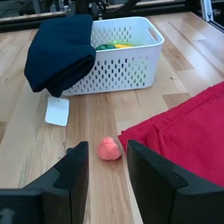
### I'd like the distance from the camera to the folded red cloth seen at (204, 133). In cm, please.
It's about 28.3cm away.

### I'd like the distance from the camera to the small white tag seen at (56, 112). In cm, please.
It's about 31.5cm away.

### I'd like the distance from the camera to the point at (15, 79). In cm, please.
It's about 42.4cm away.

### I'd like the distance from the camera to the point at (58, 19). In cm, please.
It's about 40.0cm away.

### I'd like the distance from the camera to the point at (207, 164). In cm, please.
It's about 24.9cm away.

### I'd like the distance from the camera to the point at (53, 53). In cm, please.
It's about 29.8cm away.

